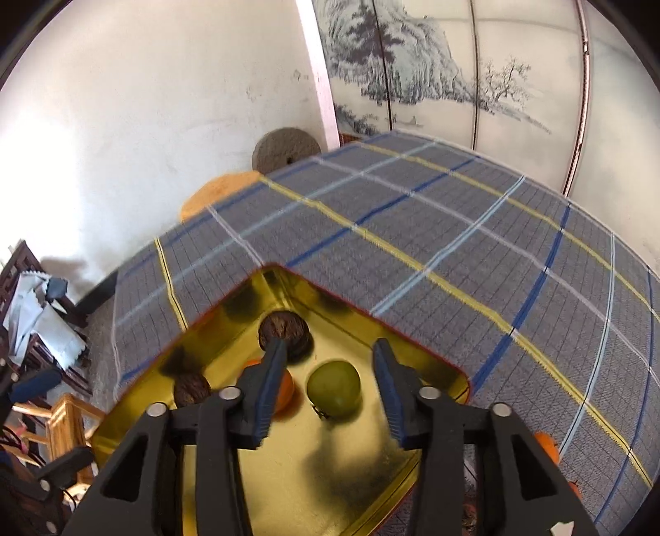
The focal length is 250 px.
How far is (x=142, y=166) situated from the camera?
1045 mm

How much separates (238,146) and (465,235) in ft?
4.885

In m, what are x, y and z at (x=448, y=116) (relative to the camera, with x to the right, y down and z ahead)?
(0.519, -0.704, 0.840)

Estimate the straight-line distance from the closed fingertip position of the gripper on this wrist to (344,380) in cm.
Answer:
2.7

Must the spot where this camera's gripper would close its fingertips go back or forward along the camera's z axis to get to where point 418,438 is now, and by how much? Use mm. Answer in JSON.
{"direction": "back", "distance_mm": 67}

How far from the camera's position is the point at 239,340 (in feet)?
0.688

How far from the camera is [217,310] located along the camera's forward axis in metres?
0.182

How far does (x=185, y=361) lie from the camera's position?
174 mm

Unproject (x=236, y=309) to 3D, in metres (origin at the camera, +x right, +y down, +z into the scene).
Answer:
(-0.074, 0.024, 0.197)

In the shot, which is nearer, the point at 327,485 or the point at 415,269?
the point at 327,485

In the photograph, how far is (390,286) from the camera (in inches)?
8.88

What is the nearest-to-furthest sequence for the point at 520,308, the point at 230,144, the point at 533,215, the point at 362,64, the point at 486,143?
the point at 520,308, the point at 533,215, the point at 486,143, the point at 362,64, the point at 230,144

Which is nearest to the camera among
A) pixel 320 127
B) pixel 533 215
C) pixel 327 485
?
pixel 327 485

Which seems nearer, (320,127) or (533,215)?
(533,215)

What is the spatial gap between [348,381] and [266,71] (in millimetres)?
1662

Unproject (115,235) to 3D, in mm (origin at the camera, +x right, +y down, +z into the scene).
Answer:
(-1316, -278, 1150)

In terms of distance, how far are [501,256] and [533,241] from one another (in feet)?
0.221

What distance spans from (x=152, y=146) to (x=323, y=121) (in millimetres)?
1125

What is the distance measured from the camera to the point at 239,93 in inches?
43.89

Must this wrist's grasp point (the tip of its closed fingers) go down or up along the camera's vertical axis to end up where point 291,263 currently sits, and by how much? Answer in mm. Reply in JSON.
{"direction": "up", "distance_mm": 54}

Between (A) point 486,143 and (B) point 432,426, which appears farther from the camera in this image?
(A) point 486,143

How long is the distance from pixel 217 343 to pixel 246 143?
150.7cm

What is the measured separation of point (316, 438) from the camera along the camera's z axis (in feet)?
0.489

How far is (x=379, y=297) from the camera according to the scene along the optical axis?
220 mm

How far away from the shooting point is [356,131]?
138.4 centimetres

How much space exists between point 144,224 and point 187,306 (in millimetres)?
1444

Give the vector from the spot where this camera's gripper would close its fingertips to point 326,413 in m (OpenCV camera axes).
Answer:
(-0.002, 0.047, 0.014)
